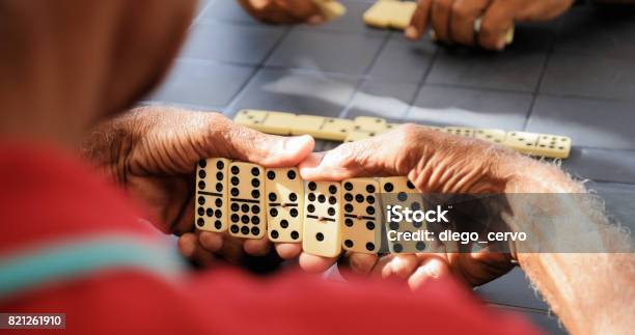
Q: Length of the straight line joining point (115,210) and the ivory colored domino at (247,200)?
A) 64.2 in
B) 20.1 in
C) 11.2 in
D) 35.9 in
A: B
Q: What distance is point (115,210) from the camera at?
A) 10.6 in
B) 3.6 in
C) 18.3 in
D) 6.2 in
A: C
Q: Is the ivory colored domino at (247,200) less than 90 in from the camera?
A) No
B) Yes
A: B
Q: Point (550,270) vs point (259,95): is the first one farther from the camera?
A) No
B) Yes
A: A
Q: please estimate depth for point (438,219)
A) 78.4 in
B) 165.1 in
C) 37.2 in
A: C
Q: Estimate, in the real 3D scene, the distance from point (259,95) to point (550,270).
A) 2.2 in
B) 4.3 in
C) 16.7 in
D) 8.5 in
A: C
